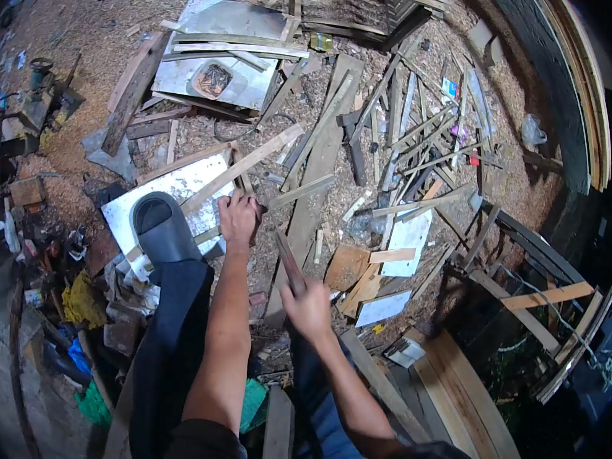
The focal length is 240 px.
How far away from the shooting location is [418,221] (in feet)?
3.07

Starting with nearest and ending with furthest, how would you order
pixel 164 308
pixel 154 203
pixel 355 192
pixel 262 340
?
pixel 164 308
pixel 154 203
pixel 355 192
pixel 262 340

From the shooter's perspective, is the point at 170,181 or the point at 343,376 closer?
the point at 343,376

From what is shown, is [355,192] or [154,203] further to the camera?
[355,192]

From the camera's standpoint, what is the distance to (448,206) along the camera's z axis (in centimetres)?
97.6

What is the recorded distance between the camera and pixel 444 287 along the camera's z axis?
124.8cm

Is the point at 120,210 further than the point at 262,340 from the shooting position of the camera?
No

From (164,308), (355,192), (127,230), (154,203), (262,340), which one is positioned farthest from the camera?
(262,340)

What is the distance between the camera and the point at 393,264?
39.93 inches

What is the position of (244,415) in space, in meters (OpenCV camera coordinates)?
(-0.362, 1.184, 1.118)

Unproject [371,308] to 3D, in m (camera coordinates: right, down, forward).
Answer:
(0.335, 0.397, 1.109)

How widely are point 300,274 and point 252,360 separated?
1.05 meters

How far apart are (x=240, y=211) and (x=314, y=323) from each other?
0.868 feet

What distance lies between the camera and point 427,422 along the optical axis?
3.352 feet

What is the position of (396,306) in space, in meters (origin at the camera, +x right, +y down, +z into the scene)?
(0.506, 0.422, 1.186)

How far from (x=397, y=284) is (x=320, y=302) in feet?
3.08

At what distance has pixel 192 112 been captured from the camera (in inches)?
25.75

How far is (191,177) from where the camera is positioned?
0.45m

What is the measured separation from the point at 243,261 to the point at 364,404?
0.33 meters

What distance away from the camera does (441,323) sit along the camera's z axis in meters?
1.35

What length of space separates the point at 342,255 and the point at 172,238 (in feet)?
2.34

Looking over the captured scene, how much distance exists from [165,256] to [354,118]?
717mm

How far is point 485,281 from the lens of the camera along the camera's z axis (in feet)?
2.74
